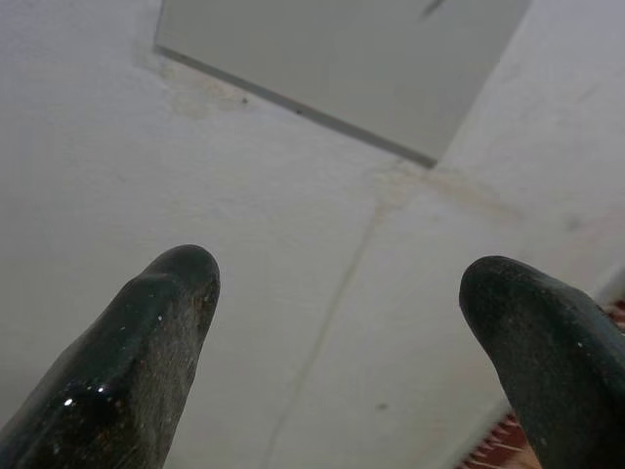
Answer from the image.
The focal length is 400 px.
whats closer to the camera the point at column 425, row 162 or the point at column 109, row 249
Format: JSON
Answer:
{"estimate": "point at column 425, row 162"}
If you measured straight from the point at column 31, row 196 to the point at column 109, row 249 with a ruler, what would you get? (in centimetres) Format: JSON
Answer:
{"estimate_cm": 9.9}
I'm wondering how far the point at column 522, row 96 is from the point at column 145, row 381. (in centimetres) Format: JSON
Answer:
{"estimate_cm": 39.8}
